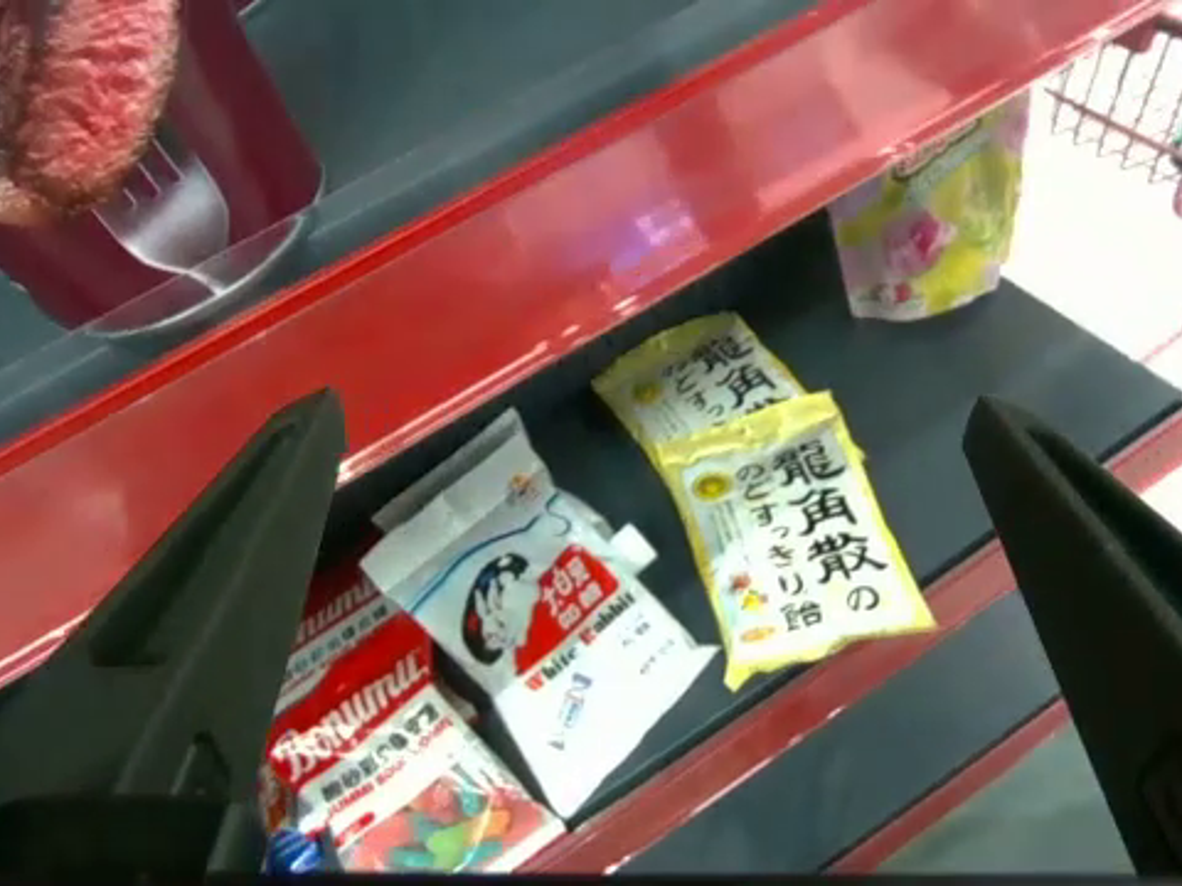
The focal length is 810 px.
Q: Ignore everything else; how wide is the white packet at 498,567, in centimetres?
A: 11.9 centimetres
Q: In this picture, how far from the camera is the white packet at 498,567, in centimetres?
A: 52.9 centimetres
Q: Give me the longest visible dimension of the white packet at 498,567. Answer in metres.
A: 0.206 metres
